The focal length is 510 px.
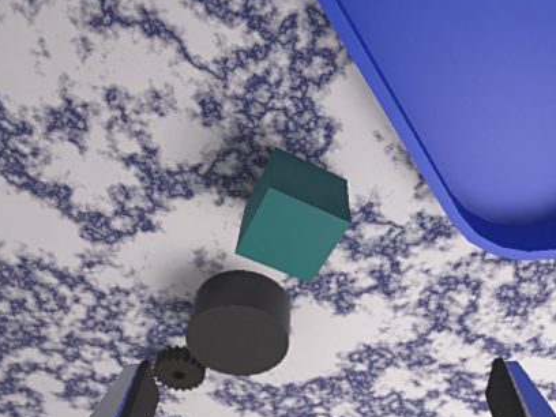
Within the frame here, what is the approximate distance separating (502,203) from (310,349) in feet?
0.484

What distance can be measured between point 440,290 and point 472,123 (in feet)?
0.339

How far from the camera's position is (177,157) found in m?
0.249

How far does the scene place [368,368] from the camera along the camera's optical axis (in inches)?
12.70

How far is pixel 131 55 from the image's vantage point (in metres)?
0.225

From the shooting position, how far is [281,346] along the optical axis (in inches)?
10.80

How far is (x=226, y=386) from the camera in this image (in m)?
0.340

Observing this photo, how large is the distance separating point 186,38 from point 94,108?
54mm

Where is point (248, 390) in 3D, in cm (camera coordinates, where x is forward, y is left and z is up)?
(34.1, 2.0, -12.5)

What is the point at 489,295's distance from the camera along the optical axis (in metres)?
0.283

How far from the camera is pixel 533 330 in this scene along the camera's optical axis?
296 mm

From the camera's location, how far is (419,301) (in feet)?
0.948

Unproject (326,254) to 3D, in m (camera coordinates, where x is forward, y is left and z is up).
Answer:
(0.226, -0.022, -0.021)
